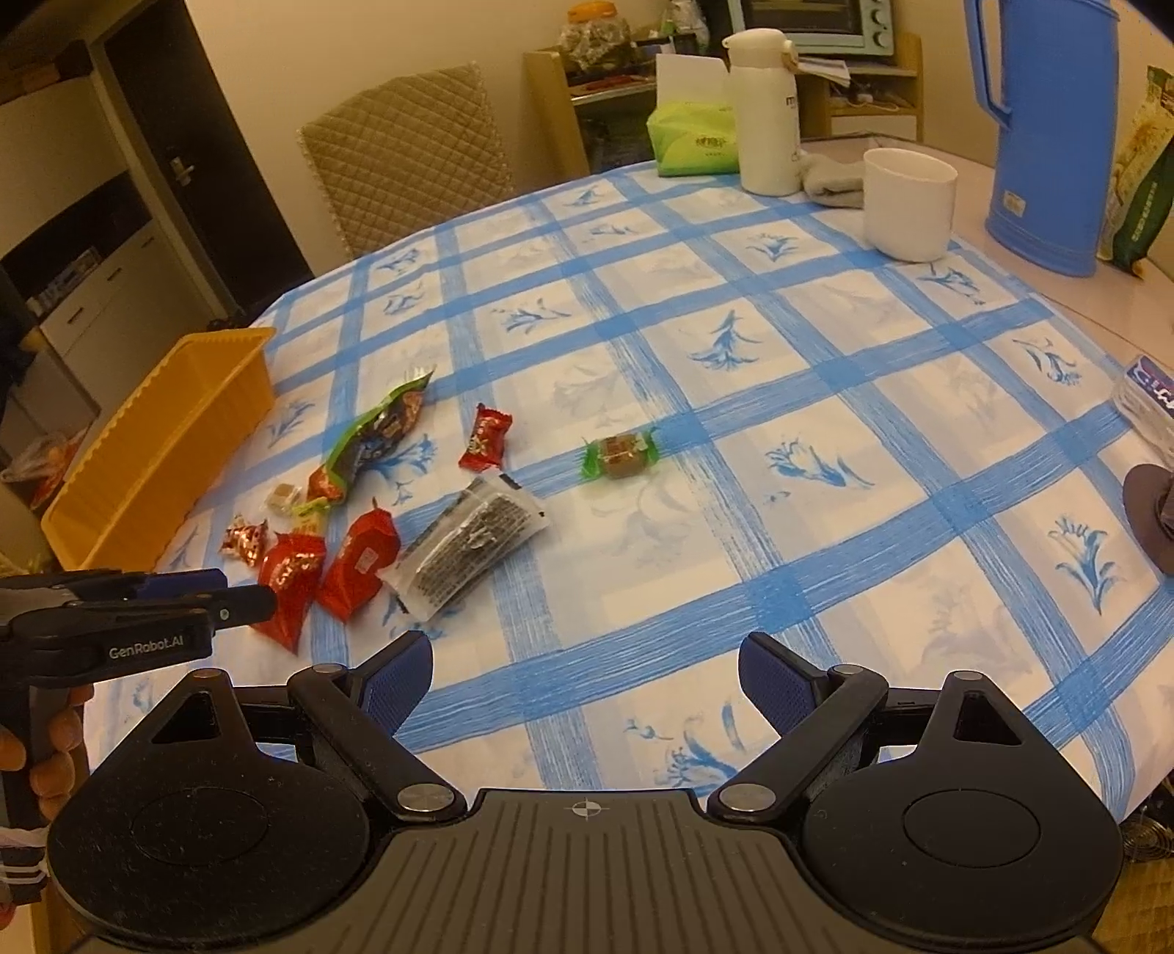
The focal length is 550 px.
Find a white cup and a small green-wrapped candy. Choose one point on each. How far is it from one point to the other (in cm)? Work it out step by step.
White cup: pixel (910, 190), depth: about 32.1 cm
Small green-wrapped candy: pixel (621, 455), depth: about 28.9 cm
Offset in the image plane: about 32.2 cm
Depth offset = 32.1 - 28.9 = 3.2 cm
Total distance = sqrt(offset in the image plane^2 + depth offset^2) = sqrt(32.2^2 + 3.2^2) = 32.4 cm
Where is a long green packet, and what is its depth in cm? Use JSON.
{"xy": [695, 140], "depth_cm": 52.3}
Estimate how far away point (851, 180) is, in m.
0.431
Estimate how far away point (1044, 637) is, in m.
0.183
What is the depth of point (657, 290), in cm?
40.8
